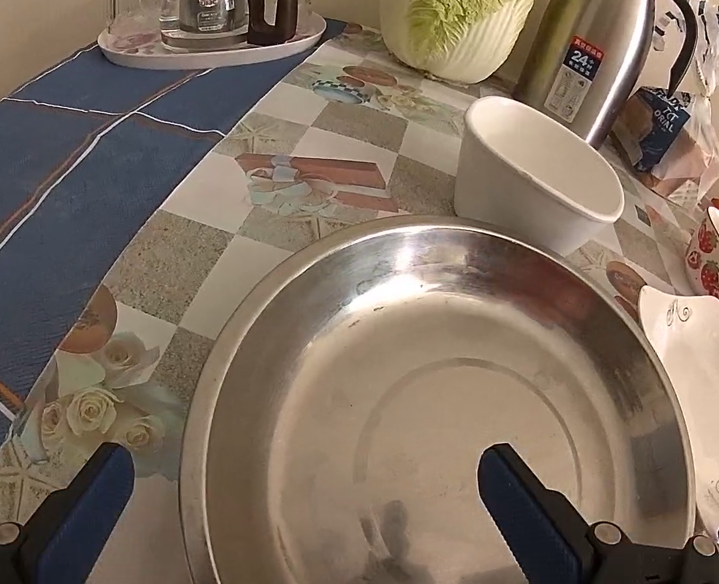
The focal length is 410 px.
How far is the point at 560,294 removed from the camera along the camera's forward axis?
201 millimetres

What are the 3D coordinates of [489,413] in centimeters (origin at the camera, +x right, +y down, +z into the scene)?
(6.0, 5.4, 17.3)

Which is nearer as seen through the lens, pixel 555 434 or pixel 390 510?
pixel 390 510

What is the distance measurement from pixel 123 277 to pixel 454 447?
0.171 metres

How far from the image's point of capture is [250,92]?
0.302 metres

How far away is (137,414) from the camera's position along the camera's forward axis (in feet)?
0.454

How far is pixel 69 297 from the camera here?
16.1cm

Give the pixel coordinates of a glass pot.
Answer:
[212, 26]

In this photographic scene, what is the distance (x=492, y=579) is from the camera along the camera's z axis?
127 mm

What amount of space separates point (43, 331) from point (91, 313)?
0.026 metres

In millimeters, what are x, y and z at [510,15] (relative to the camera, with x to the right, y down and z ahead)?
(157, -271, 313)

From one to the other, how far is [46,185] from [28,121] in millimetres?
118

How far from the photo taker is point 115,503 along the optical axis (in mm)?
80

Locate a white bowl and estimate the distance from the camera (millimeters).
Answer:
(538, 186), 187 millimeters

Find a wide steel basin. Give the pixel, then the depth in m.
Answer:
(438, 379), 0.178 m

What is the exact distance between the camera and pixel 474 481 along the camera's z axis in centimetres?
15.2

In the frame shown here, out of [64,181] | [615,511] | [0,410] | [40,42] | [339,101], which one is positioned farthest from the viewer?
[40,42]

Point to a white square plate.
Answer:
(718,392)

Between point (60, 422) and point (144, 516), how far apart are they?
0.054 metres

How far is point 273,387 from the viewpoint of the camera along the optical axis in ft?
0.504

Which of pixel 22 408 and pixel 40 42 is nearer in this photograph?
pixel 22 408
